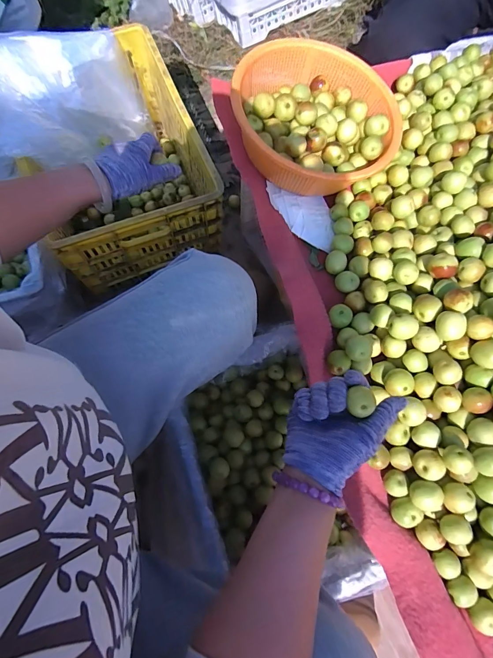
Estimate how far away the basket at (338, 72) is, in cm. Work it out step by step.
Opposite edges: (235, 117), (401, 117)
True size ≈ 26.3 cm
Size in the image = 401 - 235 = 166 px
Focal length ≈ 350 px
Distance from the camera = focal length · true size / size in the image = 350 · 26.3 / 166 = 55.5 cm
